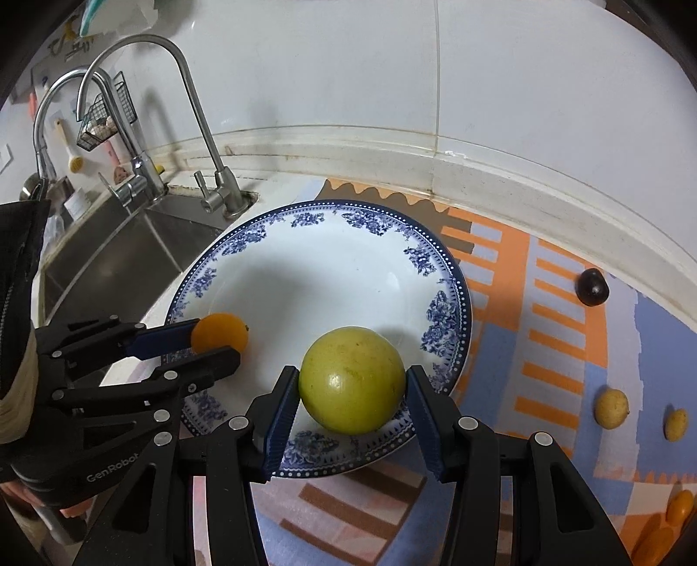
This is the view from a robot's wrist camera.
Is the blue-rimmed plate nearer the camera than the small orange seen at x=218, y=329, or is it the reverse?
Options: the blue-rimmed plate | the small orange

the small orange

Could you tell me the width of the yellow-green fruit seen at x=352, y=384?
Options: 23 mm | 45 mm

45 mm

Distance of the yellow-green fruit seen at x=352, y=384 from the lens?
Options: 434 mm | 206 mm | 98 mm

98 mm

